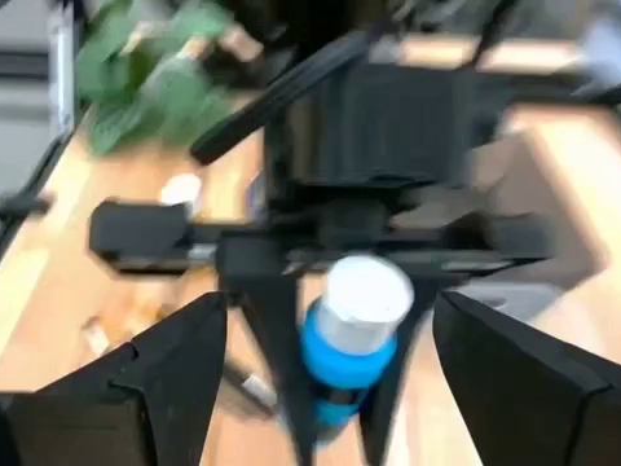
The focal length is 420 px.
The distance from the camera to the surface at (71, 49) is 19.4 inches.
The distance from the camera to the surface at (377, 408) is 6.1 inches.
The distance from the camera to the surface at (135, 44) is 17.8 inches.
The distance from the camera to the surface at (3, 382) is 12.3 inches.
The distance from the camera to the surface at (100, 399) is 2.1 inches.
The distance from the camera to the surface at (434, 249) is 7.0 inches.
